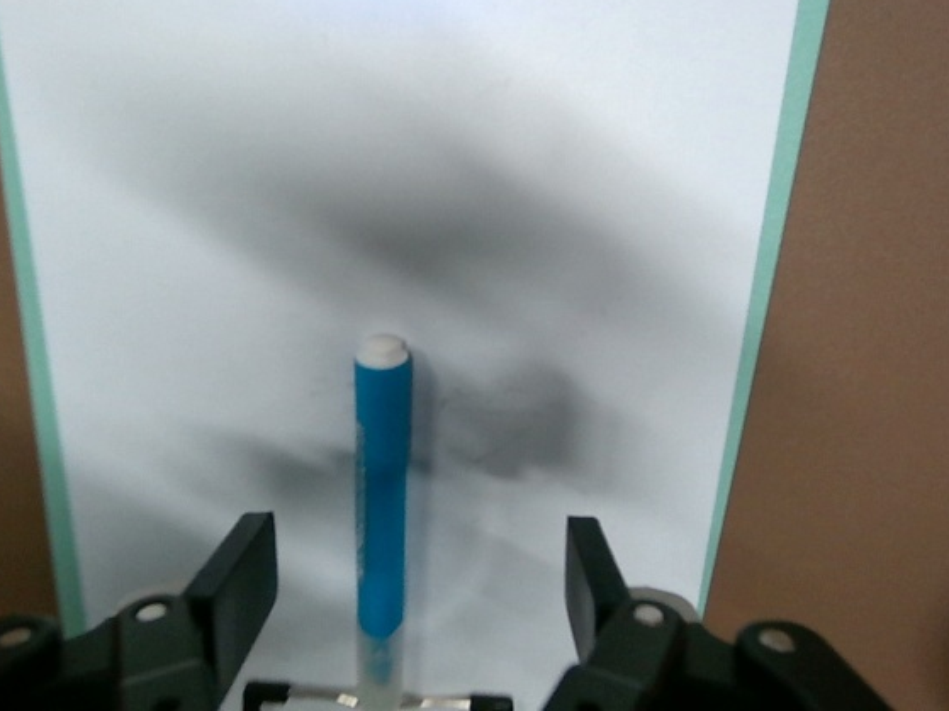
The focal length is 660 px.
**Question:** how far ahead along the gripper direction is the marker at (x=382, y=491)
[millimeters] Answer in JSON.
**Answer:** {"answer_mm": 37}

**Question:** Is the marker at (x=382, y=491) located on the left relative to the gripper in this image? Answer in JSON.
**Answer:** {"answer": true}

